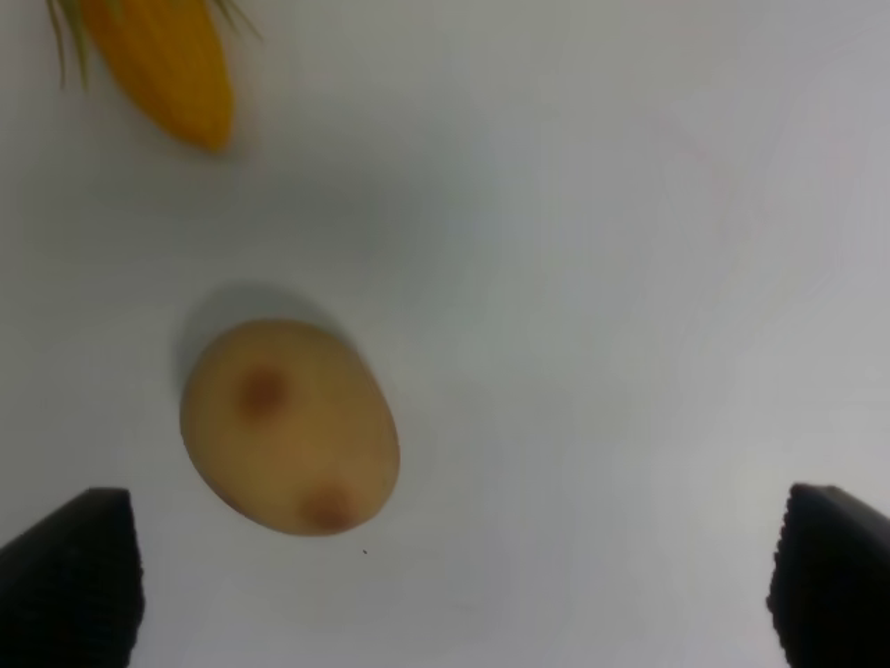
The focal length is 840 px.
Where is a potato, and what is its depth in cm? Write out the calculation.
Pixel: (285, 420)
Edge pixels: (233, 330), (344, 531)
Size in the image = √((344 − 233)² + (531 − 330)²) = 230 px
Real size ≈ 7.2 cm
Distance = focal length × real size / size in the image = 840 × 7.2 / 230 = 26.3 cm
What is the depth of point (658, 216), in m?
0.300
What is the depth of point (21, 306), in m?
0.305
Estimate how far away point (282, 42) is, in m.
0.300
